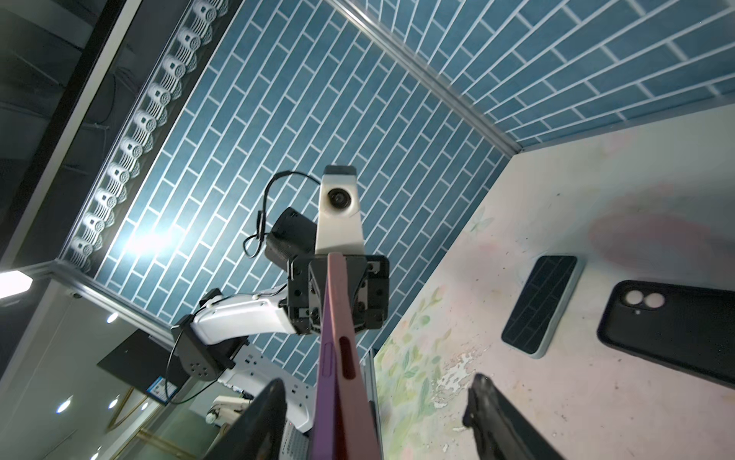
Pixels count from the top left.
The camera's distance to the point at (347, 125) comes out to 744 mm.
distance from the point at (146, 320) to the point at (347, 125) is roughly 811 mm
In this photo, of the point at (660, 294) and the point at (471, 62), the more distant one is the point at (471, 62).
